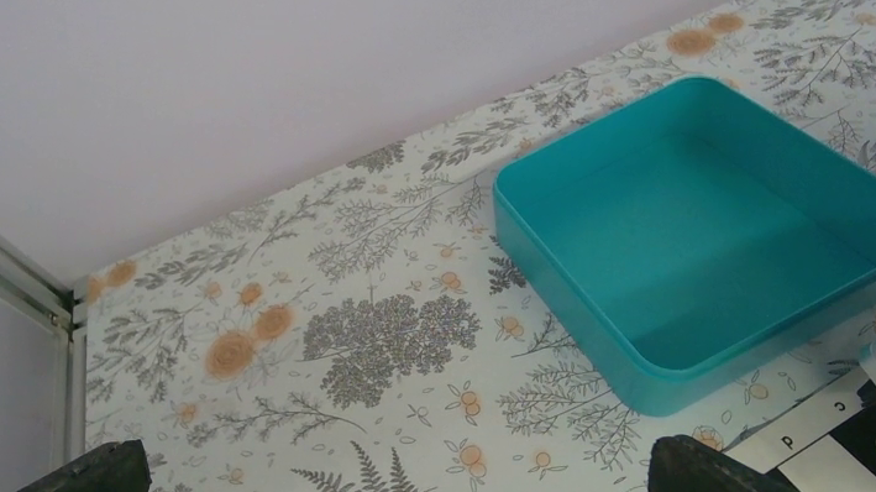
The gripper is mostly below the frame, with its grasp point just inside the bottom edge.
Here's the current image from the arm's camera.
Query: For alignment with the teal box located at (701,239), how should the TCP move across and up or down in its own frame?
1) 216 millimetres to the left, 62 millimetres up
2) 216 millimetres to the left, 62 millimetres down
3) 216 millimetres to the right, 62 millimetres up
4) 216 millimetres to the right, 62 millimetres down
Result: 4
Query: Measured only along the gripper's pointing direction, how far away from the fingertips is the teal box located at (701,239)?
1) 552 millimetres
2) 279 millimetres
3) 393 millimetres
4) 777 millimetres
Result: 2
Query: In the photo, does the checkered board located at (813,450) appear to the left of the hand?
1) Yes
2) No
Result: 2
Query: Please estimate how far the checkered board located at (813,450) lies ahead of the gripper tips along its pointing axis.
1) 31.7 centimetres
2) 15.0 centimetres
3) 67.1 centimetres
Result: 2
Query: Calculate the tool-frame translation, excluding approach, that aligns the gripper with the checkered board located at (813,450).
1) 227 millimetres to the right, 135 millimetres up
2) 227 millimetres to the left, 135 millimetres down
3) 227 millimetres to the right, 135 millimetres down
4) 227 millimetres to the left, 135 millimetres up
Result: 3
